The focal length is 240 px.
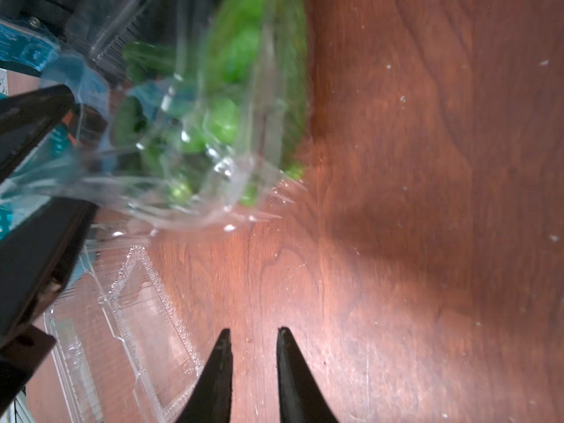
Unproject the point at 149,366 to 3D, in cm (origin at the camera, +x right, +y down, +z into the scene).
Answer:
(-12.9, 14.0, 22.1)

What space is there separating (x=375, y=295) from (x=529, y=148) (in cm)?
7.8

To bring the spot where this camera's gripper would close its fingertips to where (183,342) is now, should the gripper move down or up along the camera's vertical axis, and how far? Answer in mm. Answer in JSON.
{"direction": "down", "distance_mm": 53}

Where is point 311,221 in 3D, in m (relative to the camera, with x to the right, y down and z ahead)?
(0.015, 0.005, 0.134)

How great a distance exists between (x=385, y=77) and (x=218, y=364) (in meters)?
0.129

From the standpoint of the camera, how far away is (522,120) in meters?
0.094

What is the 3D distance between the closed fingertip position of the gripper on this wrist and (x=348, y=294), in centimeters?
5.4

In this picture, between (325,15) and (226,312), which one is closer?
(325,15)

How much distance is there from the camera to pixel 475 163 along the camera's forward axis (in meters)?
0.101

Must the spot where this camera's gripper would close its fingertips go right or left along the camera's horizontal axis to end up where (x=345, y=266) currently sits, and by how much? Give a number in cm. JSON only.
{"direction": "right", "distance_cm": 4.1}

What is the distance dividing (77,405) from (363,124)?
0.505 m

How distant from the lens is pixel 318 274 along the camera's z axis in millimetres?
134

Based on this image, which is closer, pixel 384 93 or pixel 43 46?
pixel 384 93

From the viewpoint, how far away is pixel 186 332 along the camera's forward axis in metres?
0.191

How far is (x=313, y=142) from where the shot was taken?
13.1cm

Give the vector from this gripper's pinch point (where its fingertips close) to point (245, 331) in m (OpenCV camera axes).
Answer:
(-0.017, 0.027, 0.066)

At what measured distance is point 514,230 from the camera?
3.82 inches

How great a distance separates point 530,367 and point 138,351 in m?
0.285

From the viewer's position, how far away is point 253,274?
0.508 ft

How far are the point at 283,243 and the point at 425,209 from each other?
7.2cm

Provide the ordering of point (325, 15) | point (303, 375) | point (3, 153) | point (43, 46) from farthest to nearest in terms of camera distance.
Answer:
point (43, 46)
point (325, 15)
point (3, 153)
point (303, 375)

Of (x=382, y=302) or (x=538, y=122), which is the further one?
(x=382, y=302)

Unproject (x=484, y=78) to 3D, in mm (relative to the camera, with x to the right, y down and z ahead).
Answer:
(77, -48, 98)

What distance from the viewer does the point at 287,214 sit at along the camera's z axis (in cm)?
14.0

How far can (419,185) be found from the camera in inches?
4.33

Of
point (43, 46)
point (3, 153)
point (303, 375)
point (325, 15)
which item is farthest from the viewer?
point (43, 46)

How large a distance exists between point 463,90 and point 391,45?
3.5 centimetres
